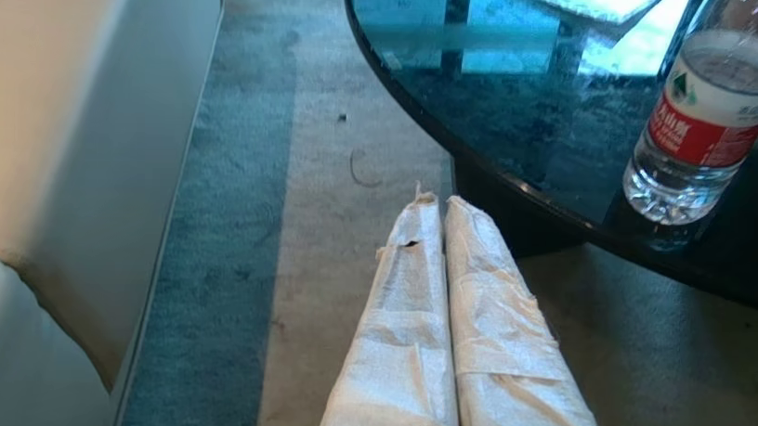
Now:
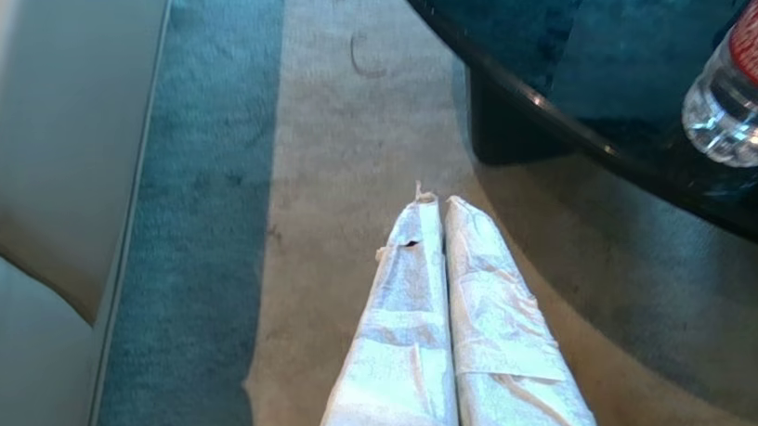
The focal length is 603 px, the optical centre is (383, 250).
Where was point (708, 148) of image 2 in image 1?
[645, 211]
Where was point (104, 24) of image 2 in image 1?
[145, 130]
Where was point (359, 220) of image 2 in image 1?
[356, 311]
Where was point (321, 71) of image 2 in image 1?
[324, 182]
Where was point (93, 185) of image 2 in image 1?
[125, 261]
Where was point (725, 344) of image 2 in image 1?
out of view
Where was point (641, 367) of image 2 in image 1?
out of view
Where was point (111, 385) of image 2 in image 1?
out of view
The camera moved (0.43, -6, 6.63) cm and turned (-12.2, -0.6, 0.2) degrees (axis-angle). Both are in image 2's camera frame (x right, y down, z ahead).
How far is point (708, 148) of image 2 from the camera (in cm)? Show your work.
Same point in image 1: (645, 211)
Lens distortion: small
Corrected for the turn = (645, 211) rotated by (12.2, 0.6, -0.2) degrees = (662, 77)
Disparity in y = 77 - 148 = -71 px
Pixels from centre = 77 - 250 = -173 px
Depth = (focal length × move down - pixels from centre × move ahead) / disparity = (603 × (-6) - (-173) × 6.63) / (-71) = (-3618 - (-1146.99)) / (-71) = -2471.01 / (-71) = 34.8 cm
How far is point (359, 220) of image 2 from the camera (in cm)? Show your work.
Same point in image 1: (356, 311)
Lens distortion: small
Corrected for the turn = (356, 311) rotated by (12.2, 0.6, -0.2) degrees = (362, 182)
Disparity in y = 182 - 220 = -38 px
Pixels from centre = 182 - 250 = -68 px
Depth = (focal length × move down - pixels from centre × move ahead) / disparity = (603 × (-6) - (-68) × 6.63) / (-38) = (-3618 - (-450.84)) / (-38) = -3167.16 / (-38) = 83.3 cm
